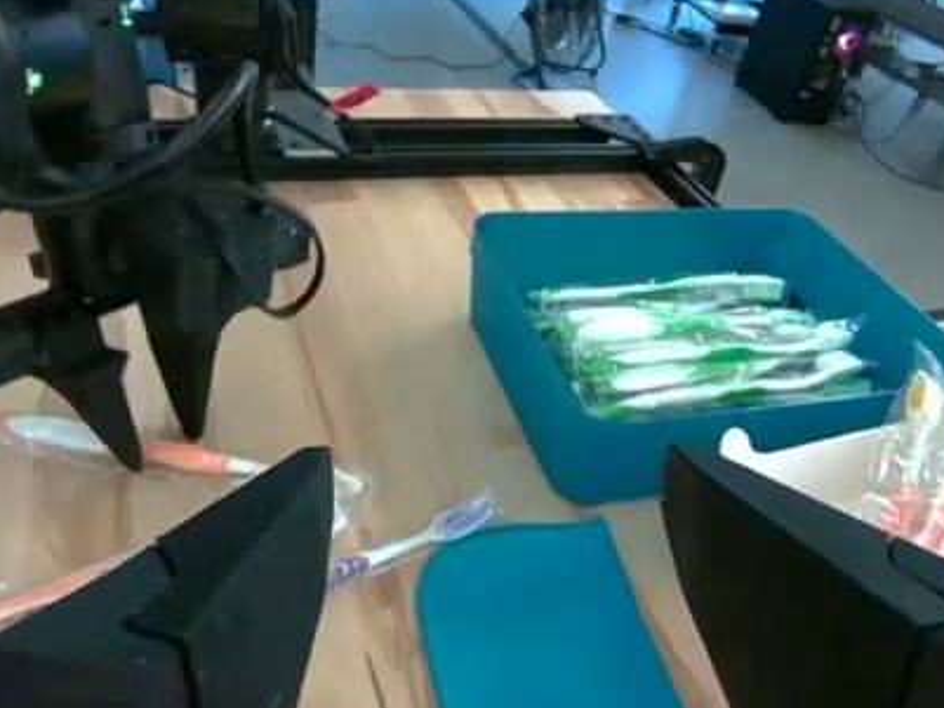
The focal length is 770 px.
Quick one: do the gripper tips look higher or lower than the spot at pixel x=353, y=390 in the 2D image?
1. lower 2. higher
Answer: 1. lower
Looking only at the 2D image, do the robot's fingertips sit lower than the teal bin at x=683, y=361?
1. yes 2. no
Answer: 1. yes
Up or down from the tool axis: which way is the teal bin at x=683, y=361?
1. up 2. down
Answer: 2. down
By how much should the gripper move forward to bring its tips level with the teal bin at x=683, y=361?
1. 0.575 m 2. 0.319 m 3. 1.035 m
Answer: 2. 0.319 m
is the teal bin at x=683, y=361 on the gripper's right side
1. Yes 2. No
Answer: 1. Yes
